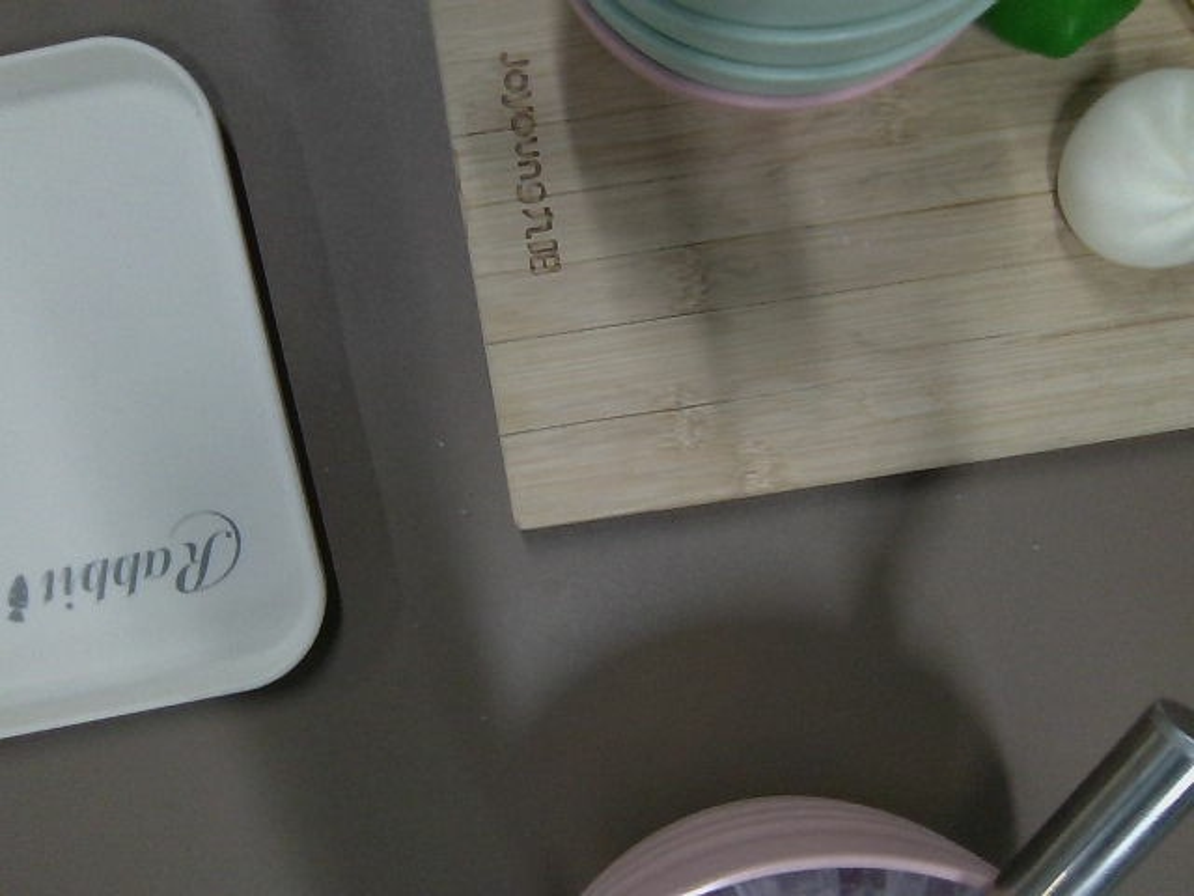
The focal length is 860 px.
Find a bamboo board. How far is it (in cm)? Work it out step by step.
Position in the image: (747, 318)
Edge pixels: (472, 264), (1110, 264)
Size in pixels = 1110 - 472 = 638 px
True size: about 21.1 cm
Depth = focal length * true size / size in pixels = 860 * 21.1 / 638 = 28.4 cm
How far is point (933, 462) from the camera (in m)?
0.293
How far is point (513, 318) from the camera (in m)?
0.285
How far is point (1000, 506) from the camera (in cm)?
31.1
